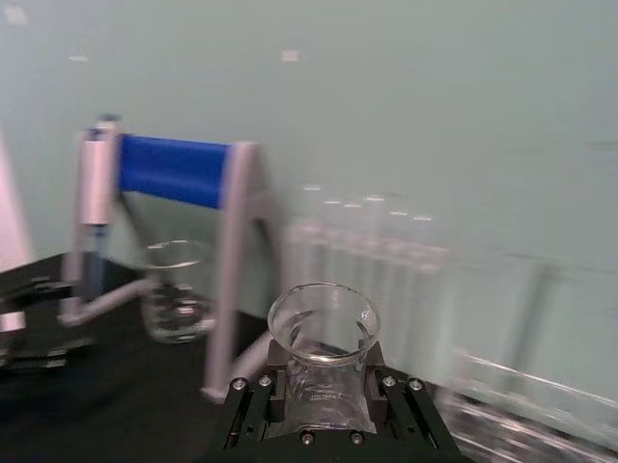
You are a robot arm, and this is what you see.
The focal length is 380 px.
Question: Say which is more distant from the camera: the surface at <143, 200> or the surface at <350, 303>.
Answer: the surface at <143, 200>

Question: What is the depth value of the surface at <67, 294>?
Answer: ~387 mm

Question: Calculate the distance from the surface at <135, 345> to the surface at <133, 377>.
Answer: ~65 mm

